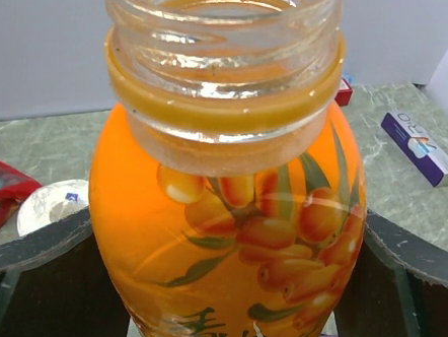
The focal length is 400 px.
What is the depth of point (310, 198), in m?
0.068
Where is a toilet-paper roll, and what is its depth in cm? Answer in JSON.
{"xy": [58, 200], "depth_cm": 45.3}
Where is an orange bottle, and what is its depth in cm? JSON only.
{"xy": [227, 192], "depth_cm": 6.2}
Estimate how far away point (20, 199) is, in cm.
53.7
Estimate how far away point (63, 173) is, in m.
0.618
